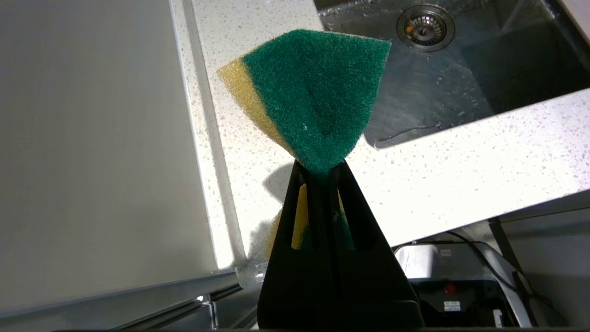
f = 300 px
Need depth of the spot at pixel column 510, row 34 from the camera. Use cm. 62
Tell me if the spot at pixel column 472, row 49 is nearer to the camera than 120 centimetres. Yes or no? Yes.
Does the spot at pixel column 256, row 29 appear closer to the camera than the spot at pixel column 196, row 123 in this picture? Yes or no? No.
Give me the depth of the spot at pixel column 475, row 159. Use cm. 32
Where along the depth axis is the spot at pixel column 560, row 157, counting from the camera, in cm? 31
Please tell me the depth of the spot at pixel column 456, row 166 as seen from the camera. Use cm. 32
